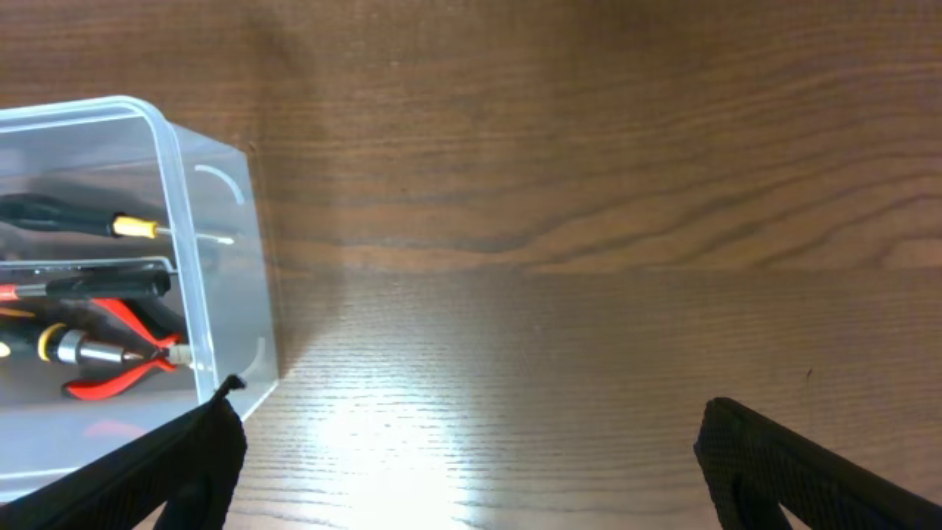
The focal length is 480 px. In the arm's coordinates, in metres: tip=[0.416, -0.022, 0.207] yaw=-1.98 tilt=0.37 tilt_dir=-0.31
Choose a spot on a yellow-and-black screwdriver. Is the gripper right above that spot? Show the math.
Yellow-and-black screwdriver: pixel (34, 212)
Spot straight below the gripper: (481, 296)
Offset right in the image ≈ -0.291 m
Offset up in the image ≈ 0.053 m
Image right, in the arm's axes = (cos(yaw), sin(yaw)) = (cos(-1.98), sin(-1.98)) = (-0.398, -0.917)
Image up, in the arm's axes = (-sin(yaw), cos(yaw)) = (0.917, -0.398)
Move = offset right * image right + offset up * image up = -0.291 * (-0.398, -0.917) + 0.053 * (0.917, -0.398) = (0.164, 0.246) m
Target = tip + move = (0.416, -0.022) + (0.164, 0.246) = (0.580, 0.224) m
Length of the move = sqrt(0.164^2 + 0.246^2) = 0.296 m
Lined up (within 0.02 m)? 0.296 >= 0.02, so no
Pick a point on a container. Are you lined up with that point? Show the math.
Container: pixel (96, 153)
Spot straight below the gripper: (481, 296)
Offset right in the image ≈ -0.256 m
Offset up in the image ≈ 0.092 m
Image right, in the arm's axes = (cos(yaw), sin(yaw)) = (cos(-1.98), sin(-1.98)) = (-0.398, -0.917)
Image up, in the arm's axes = (-sin(yaw), cos(yaw)) = (0.917, -0.398)
Move = offset right * image right + offset up * image up = -0.256 * (-0.398, -0.917) + 0.092 * (0.917, -0.398) = (0.186, 0.198) m
Target = tip + move = (0.416, -0.022) + (0.186, 0.198) = (0.602, 0.176) m
Length of the move = sqrt(0.186^2 + 0.198^2) = 0.272 m
Lined up (within 0.02 m)? 0.272 >= 0.02, so no
